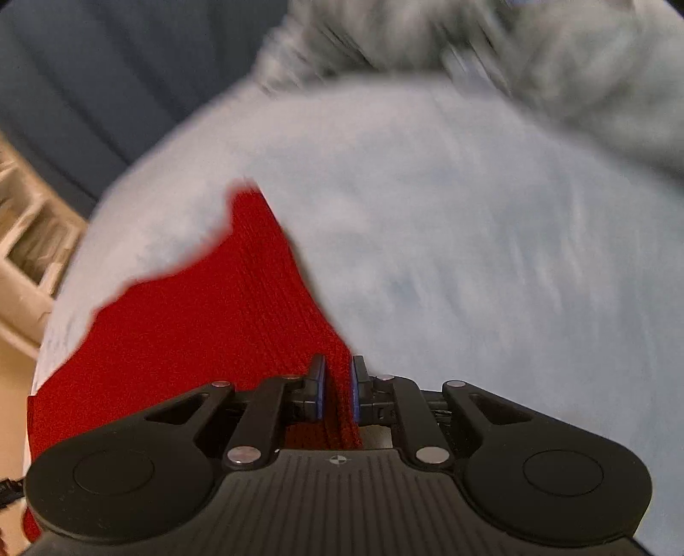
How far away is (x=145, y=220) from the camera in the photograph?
57.6cm

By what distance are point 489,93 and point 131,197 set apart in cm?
94.3

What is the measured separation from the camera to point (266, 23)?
2.855 feet

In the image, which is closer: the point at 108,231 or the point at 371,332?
the point at 371,332

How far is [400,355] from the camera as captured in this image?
19.3cm

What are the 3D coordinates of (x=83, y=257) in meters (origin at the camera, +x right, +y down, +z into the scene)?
(-0.762, -0.096, 0.728)

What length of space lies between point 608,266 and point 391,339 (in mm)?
158

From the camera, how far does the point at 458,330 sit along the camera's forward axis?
18.5cm

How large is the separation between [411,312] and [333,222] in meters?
0.13

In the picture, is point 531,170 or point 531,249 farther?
point 531,170

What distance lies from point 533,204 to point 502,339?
11.7cm

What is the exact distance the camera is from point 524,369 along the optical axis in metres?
0.15

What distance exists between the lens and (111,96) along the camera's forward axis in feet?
2.69

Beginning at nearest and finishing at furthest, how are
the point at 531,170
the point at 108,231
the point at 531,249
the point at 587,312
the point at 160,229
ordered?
the point at 587,312, the point at 531,249, the point at 531,170, the point at 160,229, the point at 108,231

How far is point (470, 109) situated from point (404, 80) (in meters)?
0.19

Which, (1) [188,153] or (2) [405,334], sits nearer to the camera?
(2) [405,334]

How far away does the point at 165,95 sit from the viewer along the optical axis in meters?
0.94

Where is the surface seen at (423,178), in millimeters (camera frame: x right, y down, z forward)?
(78, -102, 277)

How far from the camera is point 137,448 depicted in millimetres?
52

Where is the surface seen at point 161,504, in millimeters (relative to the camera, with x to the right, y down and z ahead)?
(-30, 37, 39)

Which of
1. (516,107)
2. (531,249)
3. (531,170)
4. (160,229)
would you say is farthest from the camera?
(160,229)

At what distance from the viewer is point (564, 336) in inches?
5.95

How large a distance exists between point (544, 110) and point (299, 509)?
1.216 ft
